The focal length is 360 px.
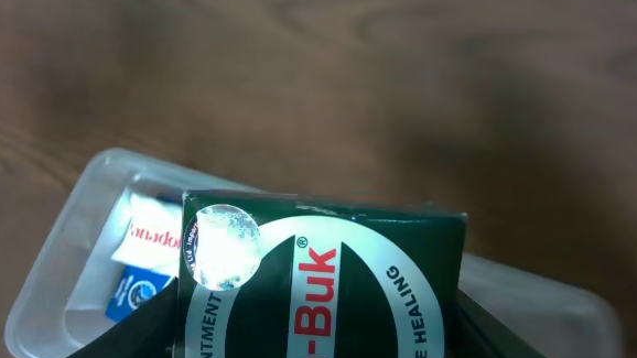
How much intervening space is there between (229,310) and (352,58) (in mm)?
319

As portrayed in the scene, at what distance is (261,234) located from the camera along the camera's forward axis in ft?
0.244

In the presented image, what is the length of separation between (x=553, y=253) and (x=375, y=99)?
0.198 meters

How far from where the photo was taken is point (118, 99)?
1.172 ft

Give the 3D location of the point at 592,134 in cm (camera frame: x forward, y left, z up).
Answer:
(31.6, -24.1, 3.9)

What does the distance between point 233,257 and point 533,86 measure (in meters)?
0.353

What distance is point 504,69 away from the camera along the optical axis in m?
0.339

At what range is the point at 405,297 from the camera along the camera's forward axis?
75 millimetres

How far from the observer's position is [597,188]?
11.92 inches

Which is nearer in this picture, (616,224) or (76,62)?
(616,224)

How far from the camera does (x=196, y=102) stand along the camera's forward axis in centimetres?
35.0

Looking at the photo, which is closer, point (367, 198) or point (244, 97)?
point (367, 198)

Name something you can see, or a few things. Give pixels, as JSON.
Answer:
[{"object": "clear plastic rectangular tub", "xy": [45, 280]}]

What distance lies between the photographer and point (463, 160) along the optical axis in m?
0.316

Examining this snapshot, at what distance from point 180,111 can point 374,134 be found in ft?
0.622

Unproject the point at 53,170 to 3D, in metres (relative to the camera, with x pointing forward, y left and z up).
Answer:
(0.339, 0.257, 0.009)

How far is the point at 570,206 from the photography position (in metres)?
0.300
